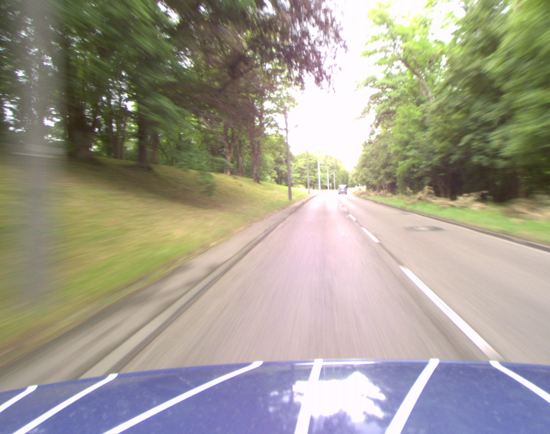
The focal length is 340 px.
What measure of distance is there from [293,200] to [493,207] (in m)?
22.9

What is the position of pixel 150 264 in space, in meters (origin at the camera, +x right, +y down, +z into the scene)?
(-2.36, 0.91, 7.21)

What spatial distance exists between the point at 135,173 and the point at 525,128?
1757 centimetres

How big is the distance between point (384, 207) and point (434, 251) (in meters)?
16.0

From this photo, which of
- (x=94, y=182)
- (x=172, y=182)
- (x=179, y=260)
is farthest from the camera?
(x=172, y=182)

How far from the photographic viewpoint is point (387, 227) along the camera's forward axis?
507 inches

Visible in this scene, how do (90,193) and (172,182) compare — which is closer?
(90,193)

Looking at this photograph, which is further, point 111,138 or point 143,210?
point 111,138

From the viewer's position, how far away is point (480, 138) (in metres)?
14.1

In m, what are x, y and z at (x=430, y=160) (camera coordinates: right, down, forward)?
(10.18, -3.64, 20.85)

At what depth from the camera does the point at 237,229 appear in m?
12.8

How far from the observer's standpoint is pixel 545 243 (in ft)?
23.4

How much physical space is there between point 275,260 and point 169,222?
5.02 m

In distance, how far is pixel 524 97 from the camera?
368 inches

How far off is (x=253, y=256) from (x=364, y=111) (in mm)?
31616

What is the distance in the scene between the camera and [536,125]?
8.25 meters

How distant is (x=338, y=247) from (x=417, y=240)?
7.87ft

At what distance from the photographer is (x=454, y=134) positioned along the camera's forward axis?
625 inches

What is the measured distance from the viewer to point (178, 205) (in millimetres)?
15132

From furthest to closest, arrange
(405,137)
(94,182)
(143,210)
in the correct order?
(405,137) > (94,182) > (143,210)

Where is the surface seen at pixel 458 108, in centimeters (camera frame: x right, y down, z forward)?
(855, -500, 1454)

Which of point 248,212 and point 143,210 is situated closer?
point 143,210

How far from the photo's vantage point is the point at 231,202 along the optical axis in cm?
2125
